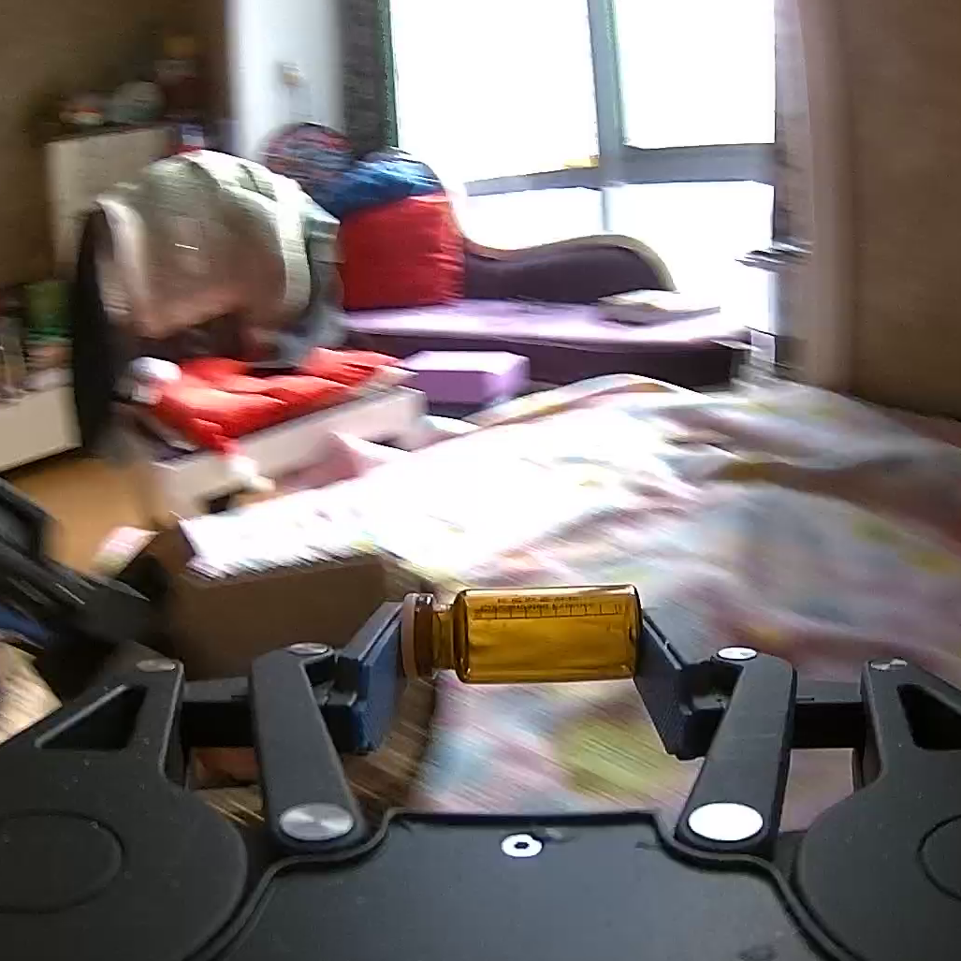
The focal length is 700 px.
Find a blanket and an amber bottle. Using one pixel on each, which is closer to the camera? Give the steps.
Blanket: at (928, 544), depth ≈ 49.4 cm
Amber bottle: at (535, 633), depth ≈ 12.2 cm
Compare the depths: 12.2 < 49.4
Answer: amber bottle
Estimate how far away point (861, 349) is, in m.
0.82
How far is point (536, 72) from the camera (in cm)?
206.0
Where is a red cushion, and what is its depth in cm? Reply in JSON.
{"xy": [401, 250], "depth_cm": 208.4}
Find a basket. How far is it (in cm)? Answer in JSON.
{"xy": [265, 600], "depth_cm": 37.1}
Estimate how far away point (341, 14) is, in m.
2.24
